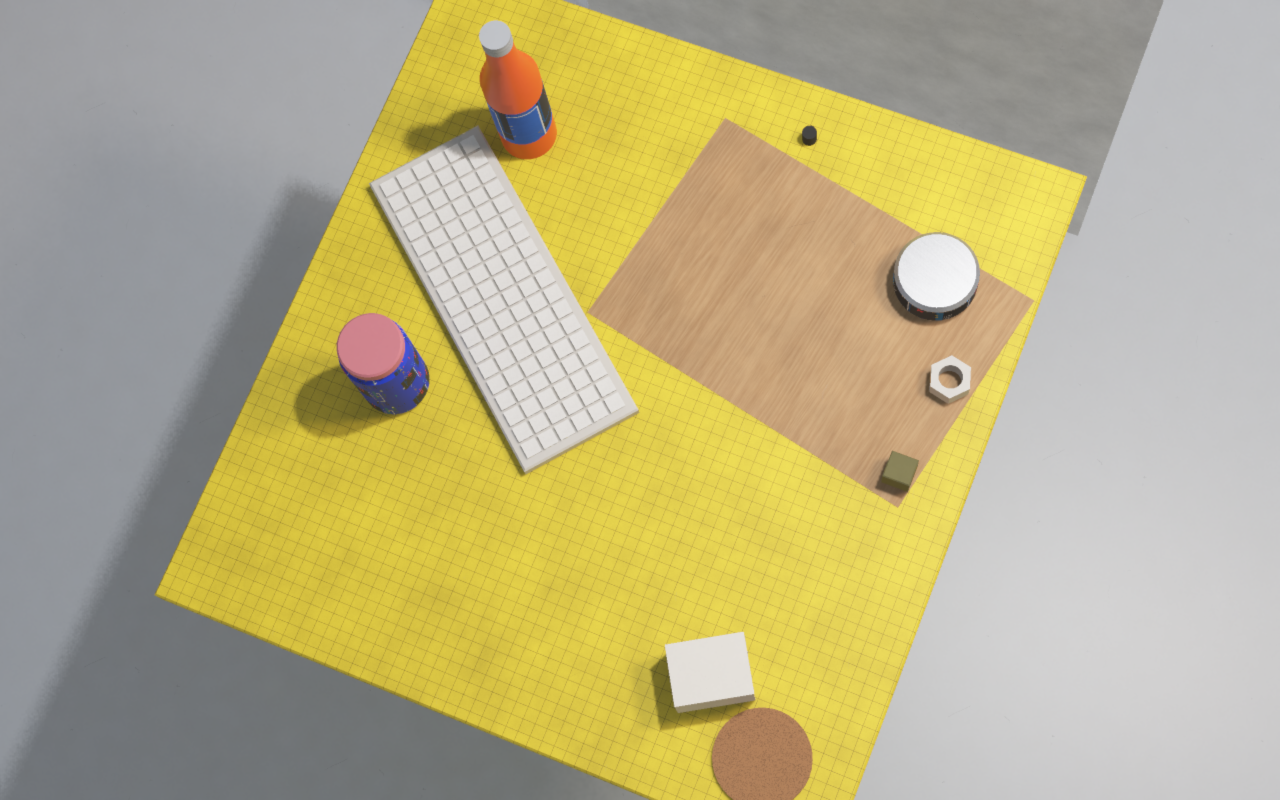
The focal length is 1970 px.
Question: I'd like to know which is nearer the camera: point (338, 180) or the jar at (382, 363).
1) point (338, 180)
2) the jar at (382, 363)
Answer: 2)

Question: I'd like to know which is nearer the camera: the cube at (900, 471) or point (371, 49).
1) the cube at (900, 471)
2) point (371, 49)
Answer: 1)

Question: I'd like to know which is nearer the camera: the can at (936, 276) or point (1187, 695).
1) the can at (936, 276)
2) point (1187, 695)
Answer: 1)

